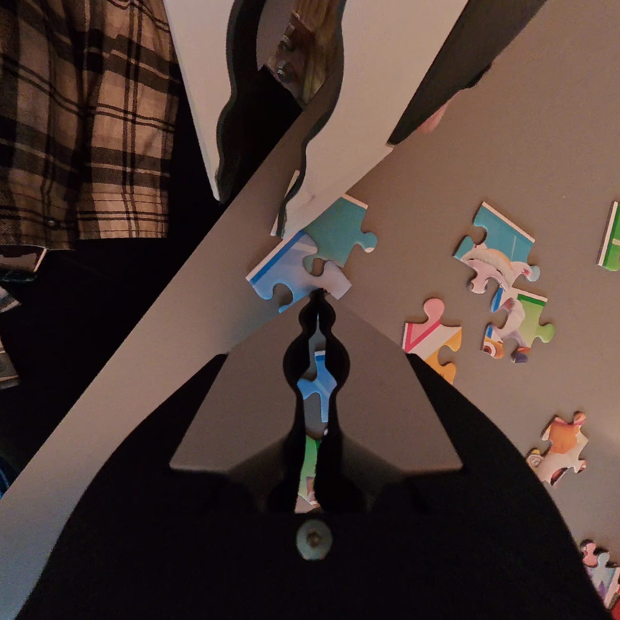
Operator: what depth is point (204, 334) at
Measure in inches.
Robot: 5.9 inches.
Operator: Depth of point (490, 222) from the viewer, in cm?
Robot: 16.6 centimetres.
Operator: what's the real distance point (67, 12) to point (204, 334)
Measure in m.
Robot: 0.237 metres.
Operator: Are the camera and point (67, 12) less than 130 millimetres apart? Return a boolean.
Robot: False
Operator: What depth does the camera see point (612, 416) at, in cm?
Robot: 19.2 centimetres.
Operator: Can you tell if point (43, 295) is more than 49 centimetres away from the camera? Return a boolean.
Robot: False
